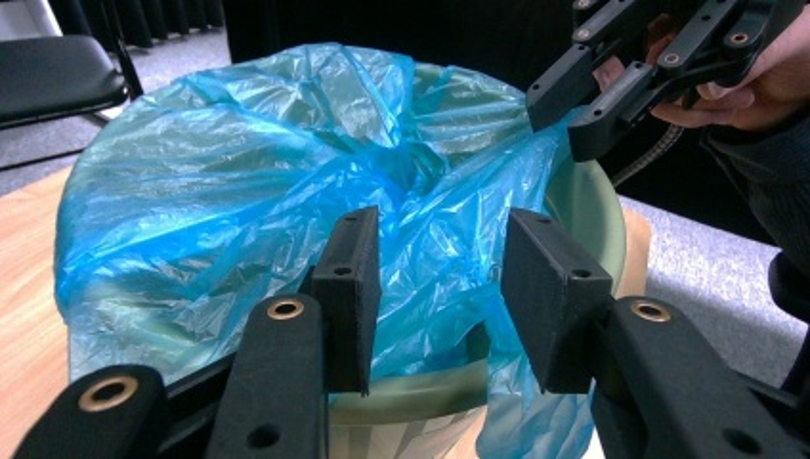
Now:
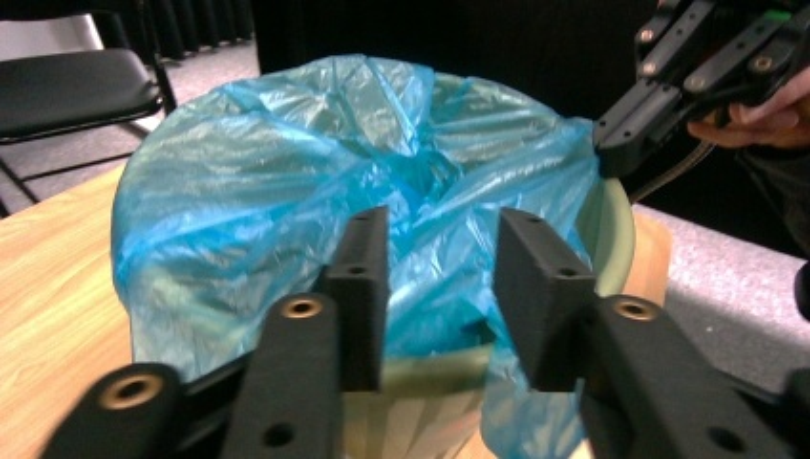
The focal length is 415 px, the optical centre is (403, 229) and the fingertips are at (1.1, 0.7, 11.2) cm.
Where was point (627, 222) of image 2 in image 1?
[617, 216]
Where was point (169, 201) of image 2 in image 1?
[120, 207]
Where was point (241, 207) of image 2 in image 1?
[204, 211]
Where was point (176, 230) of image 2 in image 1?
[128, 240]
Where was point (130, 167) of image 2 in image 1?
[78, 168]
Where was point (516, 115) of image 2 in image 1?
[501, 104]
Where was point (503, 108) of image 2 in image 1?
[487, 96]
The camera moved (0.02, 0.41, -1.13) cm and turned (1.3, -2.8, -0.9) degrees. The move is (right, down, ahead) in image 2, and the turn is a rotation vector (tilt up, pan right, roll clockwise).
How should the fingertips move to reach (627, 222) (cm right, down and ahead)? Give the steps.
Same point in image 1: (617, 216)
Lens distortion: small
Without the rotation = (617, 216) rotated by (-1.3, 2.8, 0.9) degrees = (643, 229)
Disparity in x = 643 − 627 = 16 px
Pixels from centre = 643 − 403 = 240 px
Depth = (focal length × move right − pixels from centre × move ahead) / disparity = (415 × 0.02 − 240 × (-1.13)) / 16 = (8.3 − (-271.2)) / 16 = 279.5 / 16 = 17.5 cm
Right of the camera = (x − centre x) × depth / focal length = (627 − 403) × 17.5 / 415 = 9.4 cm
Down from the camera = (y − centre y) × depth / focal length = (222 − 229) × 17.5 / 415 = -0.3 cm
Offset = (right, down, depth) − fingertips = (9.4, -0.3, 17.5) − (1.1, 0.7, 11.2) = (8.3, -1.0, 6.3) cm
Is that point where the fingertips would close? no
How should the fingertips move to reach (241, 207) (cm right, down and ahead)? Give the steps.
Same point in image 1: (204, 211)
Lens distortion: small, but the point shifts too little to triangulate reliably
Depth by eye ≈ 15.7 cm
Right of the camera = (x − centre x) × depth / focal length = (241 − 403) × 15.7 / 415 = -6.1 cm
Down from the camera = (y − centre y) × depth / focal length = (207 − 229) × 15.7 / 415 = -0.8 cm
Offset = (right, down, depth) − fingertips = (-6.1, -0.8, 15.7) − (1.1, 0.7, 11.2) = (-7.2, -1.5, 4.5) cm
Is that point where the fingertips would close? no
